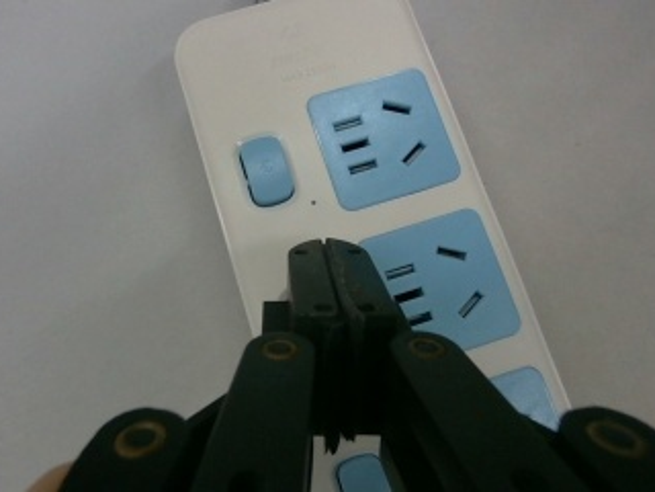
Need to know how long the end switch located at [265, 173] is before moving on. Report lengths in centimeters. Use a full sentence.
The real-world length of the end switch located at [265, 173] comes to approximately 1.9 centimetres.
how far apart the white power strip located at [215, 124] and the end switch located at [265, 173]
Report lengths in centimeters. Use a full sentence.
The white power strip located at [215, 124] and the end switch located at [265, 173] sit about 2.1 centimetres from each other.
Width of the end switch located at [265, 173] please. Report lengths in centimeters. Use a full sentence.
A gripper closing on the end switch located at [265, 173] needs an opening of about 1.2 centimetres.
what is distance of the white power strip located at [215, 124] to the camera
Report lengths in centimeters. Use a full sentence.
The photo places the white power strip located at [215, 124] at a depth of 12.5 centimetres.
